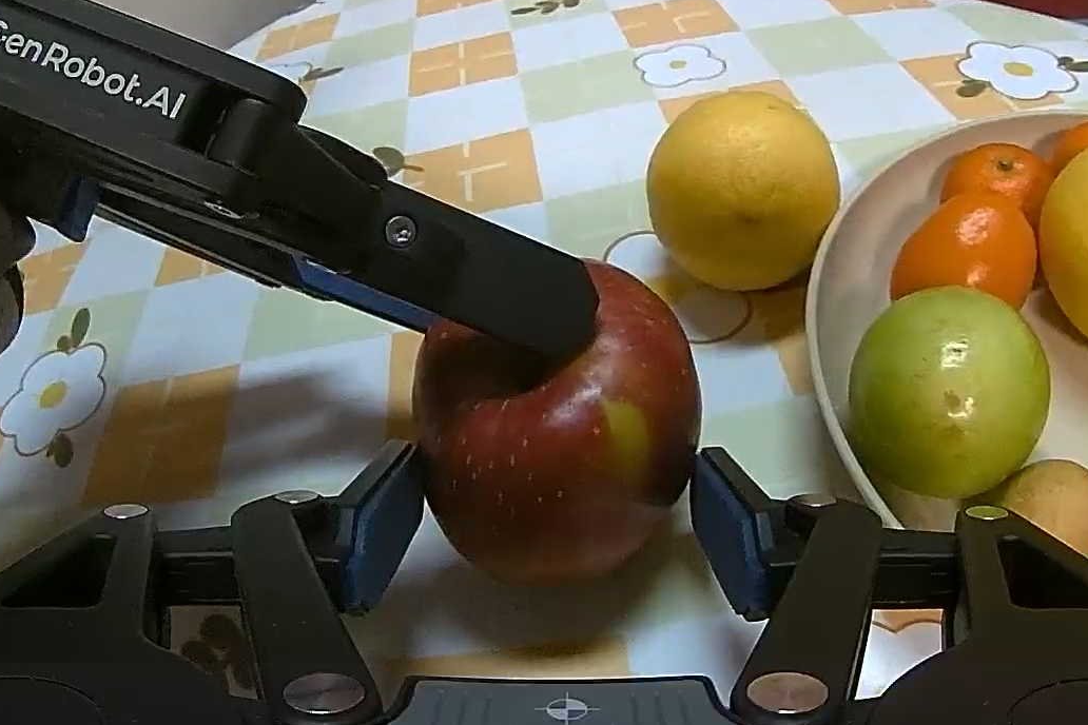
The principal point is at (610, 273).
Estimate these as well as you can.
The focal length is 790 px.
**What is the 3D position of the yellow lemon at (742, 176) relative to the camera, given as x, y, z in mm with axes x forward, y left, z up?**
(196, -47, 26)

